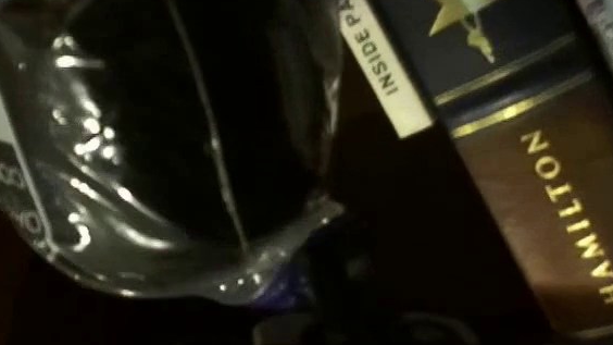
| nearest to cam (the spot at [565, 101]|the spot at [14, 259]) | the spot at [565, 101] |
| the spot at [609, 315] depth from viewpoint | 0.242 metres |
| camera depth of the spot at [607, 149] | 0.227 metres |
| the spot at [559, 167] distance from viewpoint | 0.232 metres |
